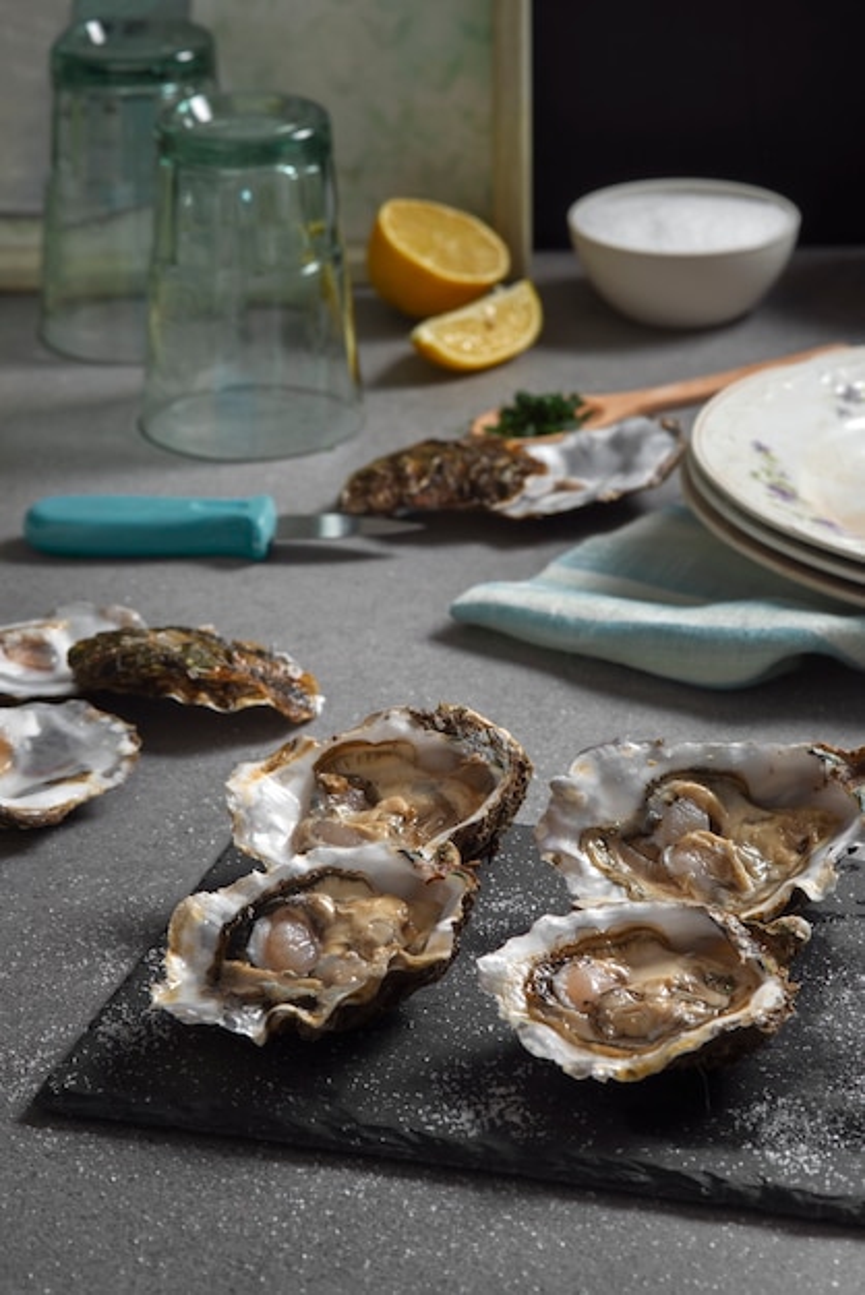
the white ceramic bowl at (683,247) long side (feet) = 0.3
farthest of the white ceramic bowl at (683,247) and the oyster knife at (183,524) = white ceramic bowl
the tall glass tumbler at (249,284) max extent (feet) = 0.5
